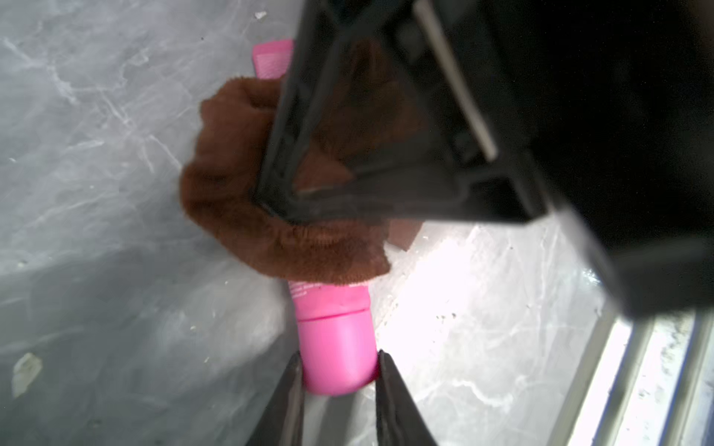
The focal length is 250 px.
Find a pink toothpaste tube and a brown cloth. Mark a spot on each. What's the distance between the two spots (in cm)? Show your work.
Pink toothpaste tube: at (335, 329), depth ≈ 9.0 cm
Brown cloth: at (333, 251), depth ≈ 9.4 cm
Difference across the image ≈ 2.6 cm
Depth difference = 9.4 − 9.0 = 0.4 cm
Straight-line distance = √(difference across the image² + depth difference²) = √(2.6² + 0.4²) = 2.6 cm
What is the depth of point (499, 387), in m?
0.116
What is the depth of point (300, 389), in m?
0.089
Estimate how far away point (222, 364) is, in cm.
10.2
